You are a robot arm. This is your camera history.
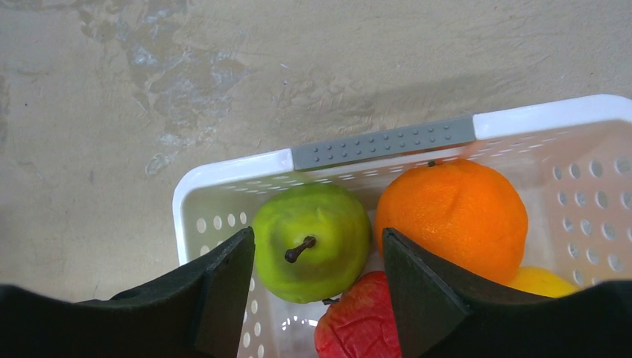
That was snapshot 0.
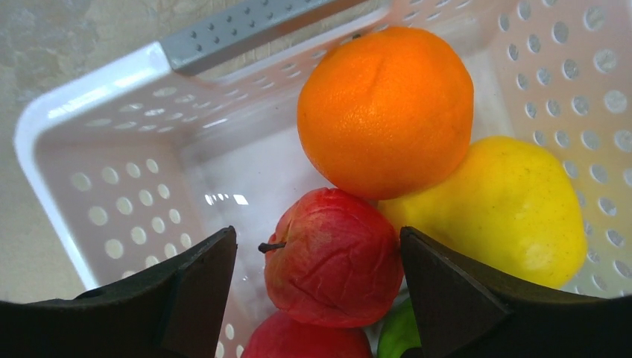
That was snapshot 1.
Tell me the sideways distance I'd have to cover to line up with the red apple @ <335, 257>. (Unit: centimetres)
right by 0.8
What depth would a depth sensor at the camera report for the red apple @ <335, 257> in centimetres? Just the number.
13.4
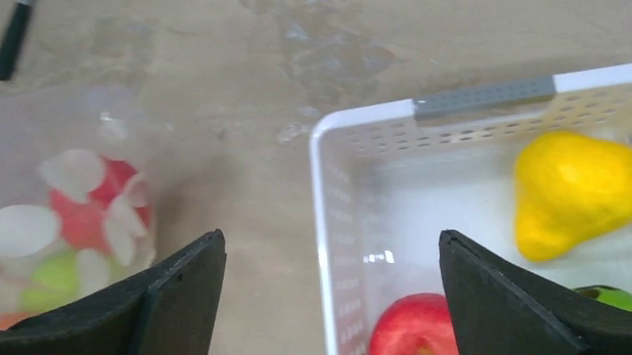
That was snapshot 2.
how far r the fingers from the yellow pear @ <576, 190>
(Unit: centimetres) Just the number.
17.0
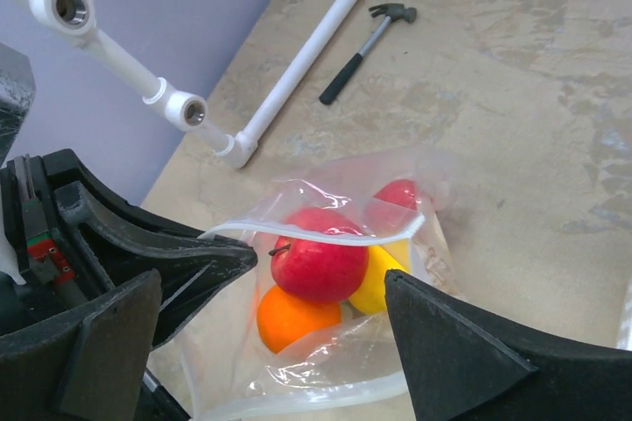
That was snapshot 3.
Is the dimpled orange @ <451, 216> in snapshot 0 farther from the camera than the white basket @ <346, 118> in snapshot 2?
No.
